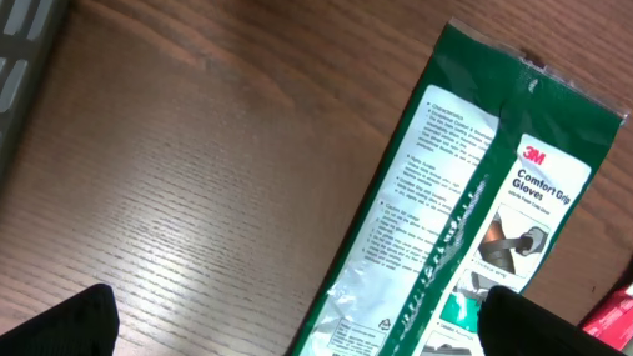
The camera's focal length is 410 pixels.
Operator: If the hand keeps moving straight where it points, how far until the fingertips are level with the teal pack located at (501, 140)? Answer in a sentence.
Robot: I'd say 0.166 meters.
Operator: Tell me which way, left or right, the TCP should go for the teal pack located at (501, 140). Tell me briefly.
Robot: right
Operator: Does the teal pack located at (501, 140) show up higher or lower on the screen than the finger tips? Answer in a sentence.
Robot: In the 2D image, the teal pack located at (501, 140) appears higher than the finger tips.
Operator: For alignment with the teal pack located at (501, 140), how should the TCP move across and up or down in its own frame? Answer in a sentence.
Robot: It's 0.130 meters right and 0.026 meters down.
